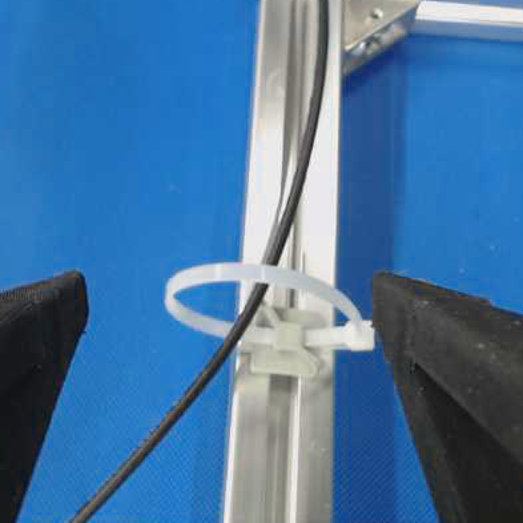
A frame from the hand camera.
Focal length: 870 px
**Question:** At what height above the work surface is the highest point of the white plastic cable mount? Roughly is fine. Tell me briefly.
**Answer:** It reaches 3 inches.

